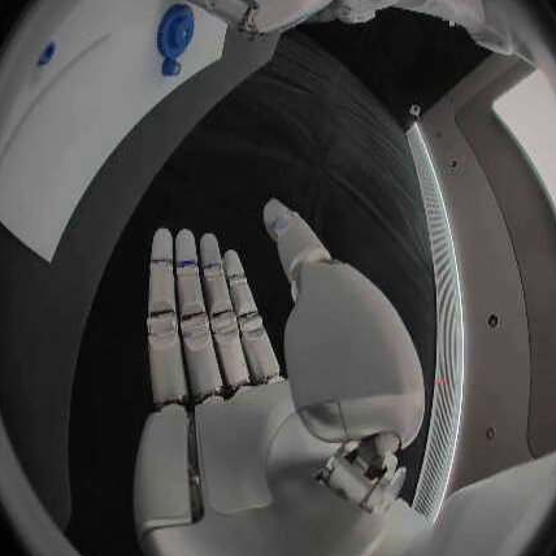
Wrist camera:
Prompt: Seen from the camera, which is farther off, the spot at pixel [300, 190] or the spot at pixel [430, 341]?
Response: The spot at pixel [430, 341]

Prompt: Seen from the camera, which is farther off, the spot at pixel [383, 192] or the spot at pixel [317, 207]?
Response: The spot at pixel [383, 192]

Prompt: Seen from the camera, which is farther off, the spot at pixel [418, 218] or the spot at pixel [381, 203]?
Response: The spot at pixel [418, 218]

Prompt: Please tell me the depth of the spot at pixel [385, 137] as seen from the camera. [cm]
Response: 146.9cm

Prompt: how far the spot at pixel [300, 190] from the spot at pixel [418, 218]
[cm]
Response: 139.0cm

